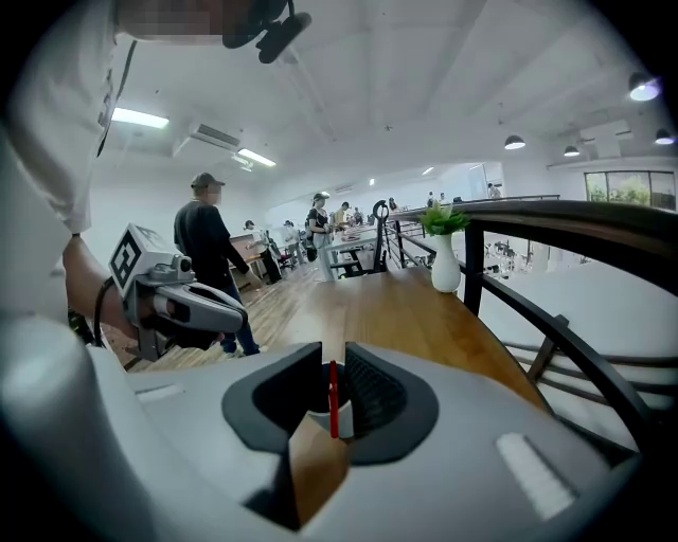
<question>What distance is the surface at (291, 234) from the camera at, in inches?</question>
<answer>221.0 in.</answer>
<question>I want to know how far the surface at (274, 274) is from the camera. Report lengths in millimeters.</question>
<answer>4553 mm.</answer>
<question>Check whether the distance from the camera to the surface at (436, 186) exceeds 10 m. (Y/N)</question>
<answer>N.</answer>
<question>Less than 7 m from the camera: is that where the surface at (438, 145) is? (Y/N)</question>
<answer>Y.</answer>
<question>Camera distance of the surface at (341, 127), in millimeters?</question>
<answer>3411 mm.</answer>
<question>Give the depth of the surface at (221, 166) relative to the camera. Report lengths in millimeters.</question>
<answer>3107 mm.</answer>
